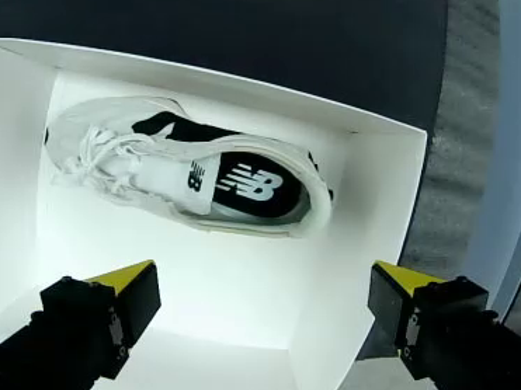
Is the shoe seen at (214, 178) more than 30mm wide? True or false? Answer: True.
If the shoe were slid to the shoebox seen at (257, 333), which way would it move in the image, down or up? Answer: Down.
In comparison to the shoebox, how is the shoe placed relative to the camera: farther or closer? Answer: Closer.
